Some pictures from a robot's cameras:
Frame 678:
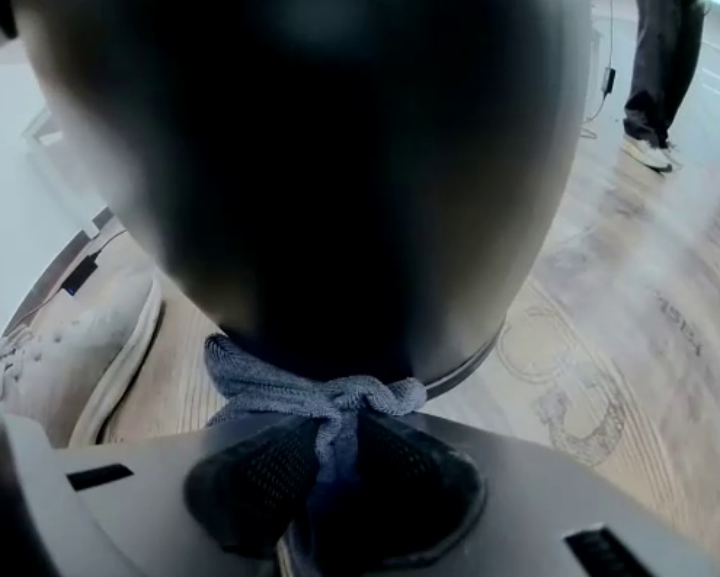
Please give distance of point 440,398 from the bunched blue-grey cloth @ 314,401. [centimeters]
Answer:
6.8 cm
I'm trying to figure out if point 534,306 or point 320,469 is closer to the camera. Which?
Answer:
point 320,469
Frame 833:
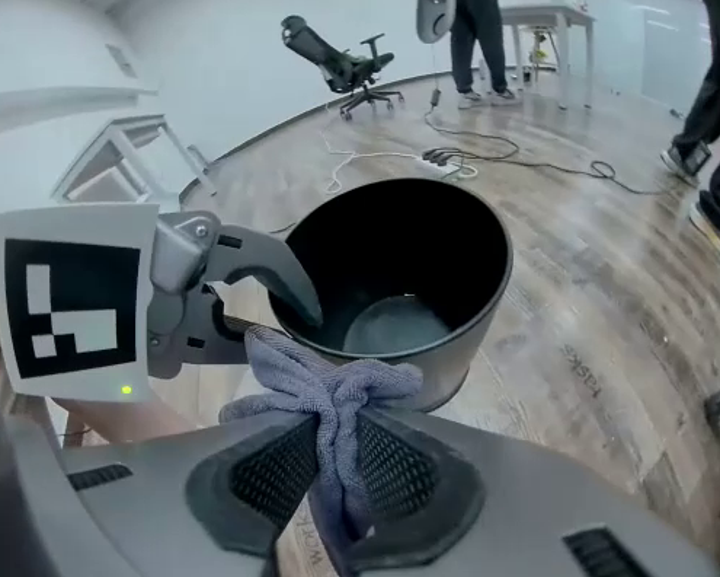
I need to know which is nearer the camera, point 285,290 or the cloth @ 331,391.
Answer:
the cloth @ 331,391
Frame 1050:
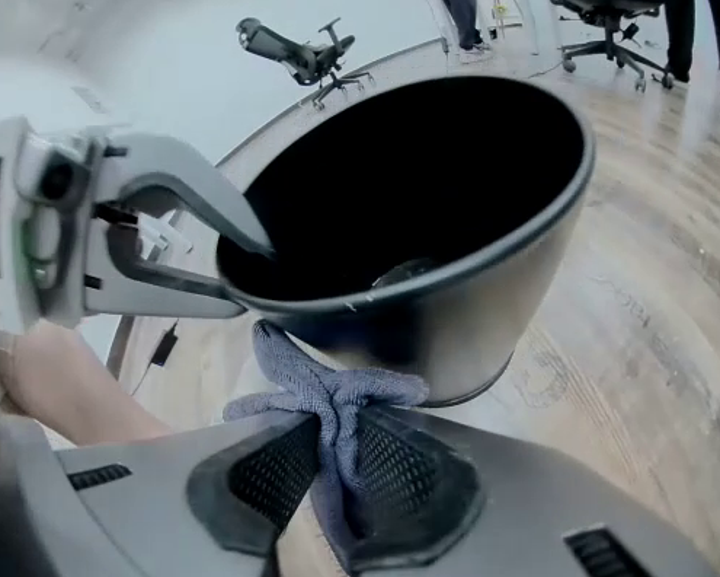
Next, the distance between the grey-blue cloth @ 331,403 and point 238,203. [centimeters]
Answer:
11.7 cm
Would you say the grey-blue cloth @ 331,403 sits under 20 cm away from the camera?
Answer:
yep
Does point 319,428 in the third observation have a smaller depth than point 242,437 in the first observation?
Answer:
nope
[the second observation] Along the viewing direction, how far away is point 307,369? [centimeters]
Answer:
10.7 cm
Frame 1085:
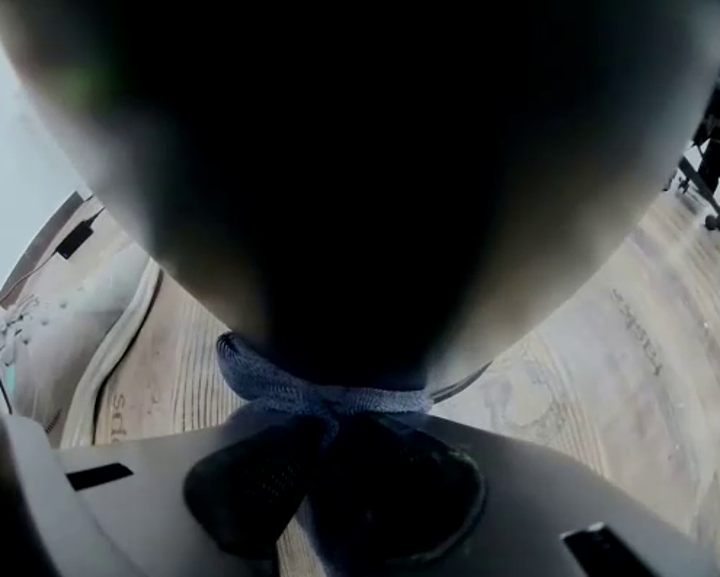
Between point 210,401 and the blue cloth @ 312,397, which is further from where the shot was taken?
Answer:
point 210,401
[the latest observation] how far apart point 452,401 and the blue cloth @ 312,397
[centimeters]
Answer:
8.8 cm
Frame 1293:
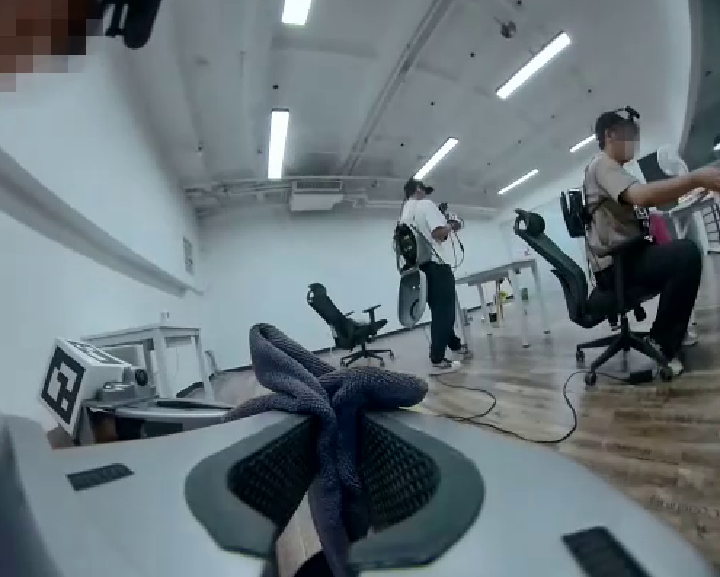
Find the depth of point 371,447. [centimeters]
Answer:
8.3 cm
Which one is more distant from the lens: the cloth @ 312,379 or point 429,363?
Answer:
point 429,363
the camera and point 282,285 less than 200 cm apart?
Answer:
nope
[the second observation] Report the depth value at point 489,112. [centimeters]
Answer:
115.1 cm
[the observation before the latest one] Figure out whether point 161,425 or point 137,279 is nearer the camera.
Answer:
point 161,425
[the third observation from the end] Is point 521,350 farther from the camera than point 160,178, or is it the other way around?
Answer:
point 521,350
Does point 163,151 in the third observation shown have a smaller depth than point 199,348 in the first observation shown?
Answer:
yep
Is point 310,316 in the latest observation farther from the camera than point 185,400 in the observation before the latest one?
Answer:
yep
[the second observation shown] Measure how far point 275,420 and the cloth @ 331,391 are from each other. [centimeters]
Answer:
3.0 cm
